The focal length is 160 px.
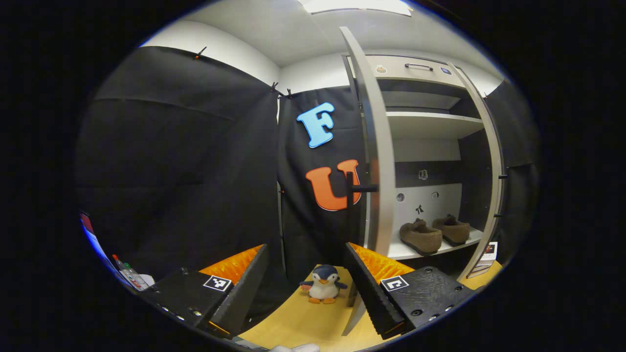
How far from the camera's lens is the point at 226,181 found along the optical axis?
0.689 m

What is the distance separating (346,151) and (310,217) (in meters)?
0.542

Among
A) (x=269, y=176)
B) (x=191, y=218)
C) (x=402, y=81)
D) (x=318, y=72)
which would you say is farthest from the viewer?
(x=318, y=72)

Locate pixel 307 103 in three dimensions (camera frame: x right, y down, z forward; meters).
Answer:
(-0.036, -0.621, 1.016)

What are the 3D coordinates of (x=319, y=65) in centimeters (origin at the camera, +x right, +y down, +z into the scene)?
(8.3, -147.6, 134.6)

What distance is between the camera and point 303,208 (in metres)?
1.027

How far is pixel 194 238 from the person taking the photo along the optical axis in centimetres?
51.6

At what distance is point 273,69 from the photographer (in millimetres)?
1400

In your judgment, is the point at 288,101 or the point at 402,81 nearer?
the point at 402,81

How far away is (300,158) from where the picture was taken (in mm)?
1023

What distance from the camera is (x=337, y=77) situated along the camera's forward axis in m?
1.259

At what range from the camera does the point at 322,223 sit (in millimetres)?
1001

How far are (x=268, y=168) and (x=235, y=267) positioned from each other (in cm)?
89.6

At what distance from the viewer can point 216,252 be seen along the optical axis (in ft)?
1.957

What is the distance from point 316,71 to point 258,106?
105.5 centimetres

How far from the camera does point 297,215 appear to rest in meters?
1.060

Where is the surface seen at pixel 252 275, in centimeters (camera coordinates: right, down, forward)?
(-4.5, 8.3, 9.0)

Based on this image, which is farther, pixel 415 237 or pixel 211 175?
pixel 211 175

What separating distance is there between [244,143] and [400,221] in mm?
894

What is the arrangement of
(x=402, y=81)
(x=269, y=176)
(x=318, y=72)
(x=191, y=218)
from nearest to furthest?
1. (x=402, y=81)
2. (x=191, y=218)
3. (x=269, y=176)
4. (x=318, y=72)

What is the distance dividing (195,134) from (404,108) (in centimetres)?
93.1

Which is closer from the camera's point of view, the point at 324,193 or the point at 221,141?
the point at 221,141

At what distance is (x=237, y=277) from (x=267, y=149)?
93.5 cm
